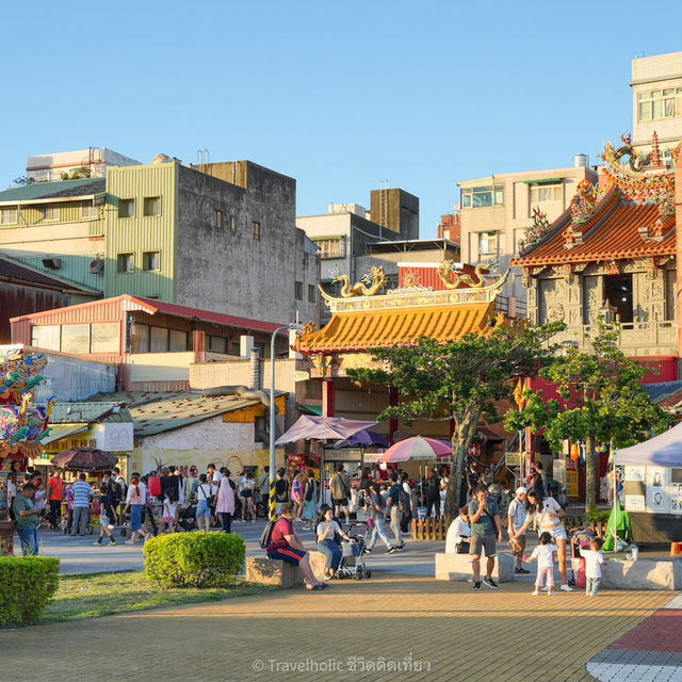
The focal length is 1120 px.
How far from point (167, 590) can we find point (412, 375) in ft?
44.8

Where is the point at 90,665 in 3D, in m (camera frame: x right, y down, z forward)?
(-2.58, 3.34, 11.56)

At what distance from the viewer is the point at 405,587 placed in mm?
18953

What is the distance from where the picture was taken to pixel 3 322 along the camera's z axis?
5119 centimetres

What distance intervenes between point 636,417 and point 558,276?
47.0 feet

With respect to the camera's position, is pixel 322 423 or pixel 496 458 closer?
pixel 322 423

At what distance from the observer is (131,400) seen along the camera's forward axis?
144ft

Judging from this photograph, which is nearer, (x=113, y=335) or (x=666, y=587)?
(x=666, y=587)

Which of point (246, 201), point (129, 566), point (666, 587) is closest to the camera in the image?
point (666, 587)

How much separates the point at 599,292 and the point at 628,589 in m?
21.9

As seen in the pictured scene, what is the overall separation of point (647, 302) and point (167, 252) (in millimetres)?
25338

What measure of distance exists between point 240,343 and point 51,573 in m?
34.9

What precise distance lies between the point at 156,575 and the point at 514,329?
2411cm

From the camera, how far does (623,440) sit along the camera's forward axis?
26.9m

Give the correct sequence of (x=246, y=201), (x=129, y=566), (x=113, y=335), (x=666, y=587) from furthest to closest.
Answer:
(x=246, y=201)
(x=113, y=335)
(x=129, y=566)
(x=666, y=587)

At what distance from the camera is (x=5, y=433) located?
2559 centimetres

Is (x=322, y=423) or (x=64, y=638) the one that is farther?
(x=322, y=423)

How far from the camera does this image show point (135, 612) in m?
15.9

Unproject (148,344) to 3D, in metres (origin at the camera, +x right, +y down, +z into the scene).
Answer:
(-8.18, 0.16, 47.78)

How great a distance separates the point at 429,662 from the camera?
11797 millimetres

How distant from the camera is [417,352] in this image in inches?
1220

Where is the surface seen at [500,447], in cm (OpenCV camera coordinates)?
(678, 451, 4781)

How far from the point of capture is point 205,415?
130 feet
